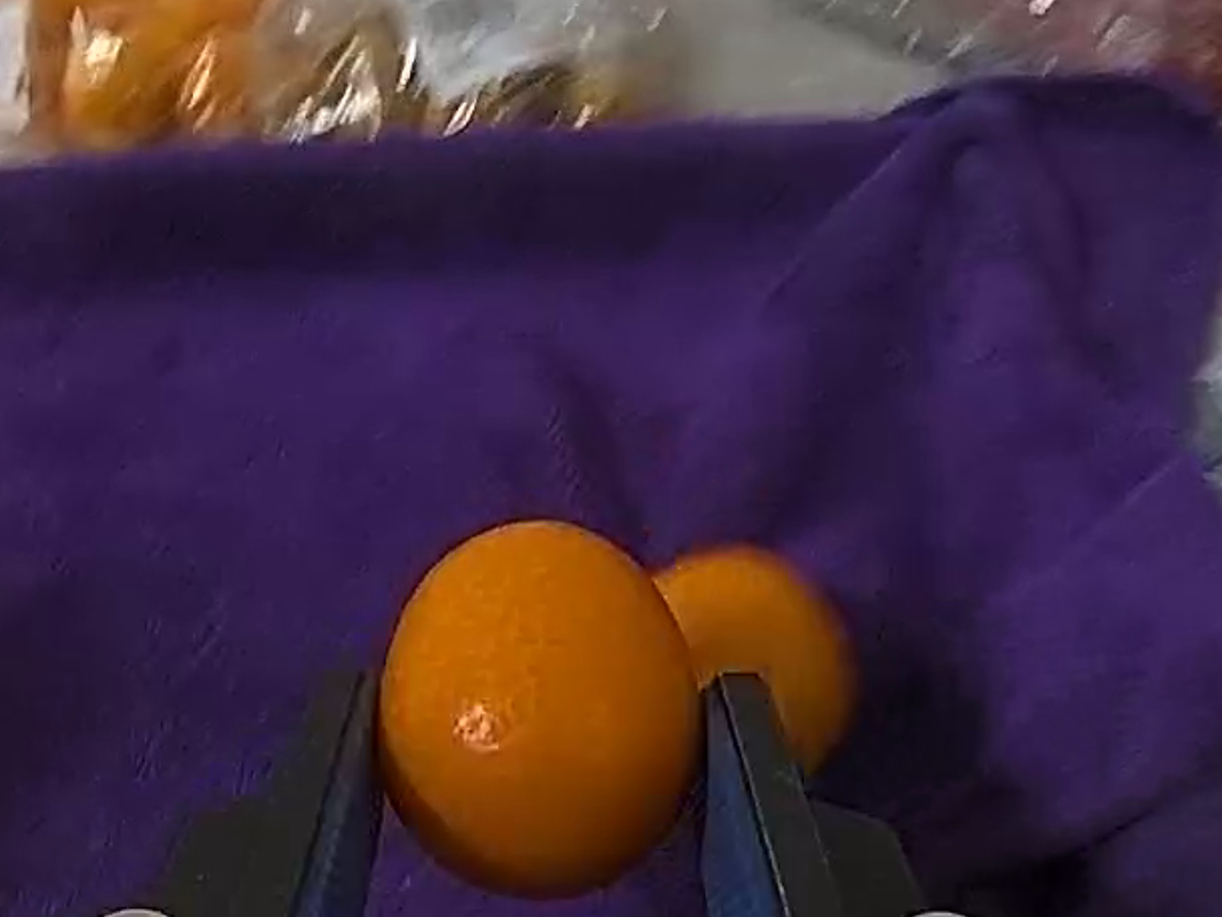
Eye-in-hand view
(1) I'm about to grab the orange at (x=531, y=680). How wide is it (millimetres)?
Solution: Roughly 29mm.
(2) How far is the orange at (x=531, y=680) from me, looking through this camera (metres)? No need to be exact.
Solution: Its depth is about 0.11m.
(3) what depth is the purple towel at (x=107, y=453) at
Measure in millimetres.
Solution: Its depth is about 232mm.
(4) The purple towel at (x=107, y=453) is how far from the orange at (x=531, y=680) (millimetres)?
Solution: Straight line: 152mm.
